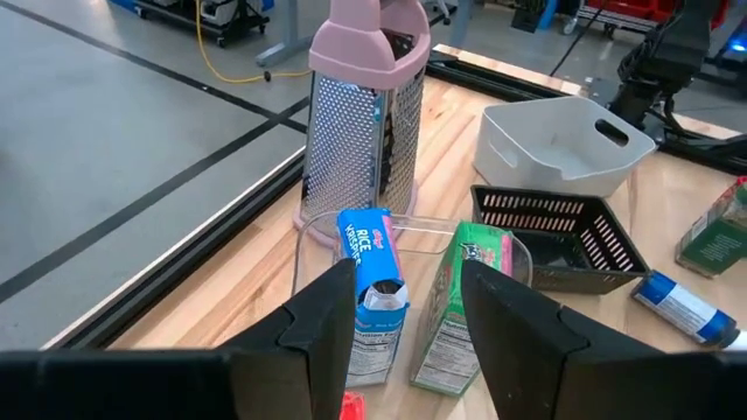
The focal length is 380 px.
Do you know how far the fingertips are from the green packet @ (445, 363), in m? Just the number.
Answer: 0.178
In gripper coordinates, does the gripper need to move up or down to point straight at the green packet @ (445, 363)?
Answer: down
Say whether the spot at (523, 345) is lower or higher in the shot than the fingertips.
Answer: lower
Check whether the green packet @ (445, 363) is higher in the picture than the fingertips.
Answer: no
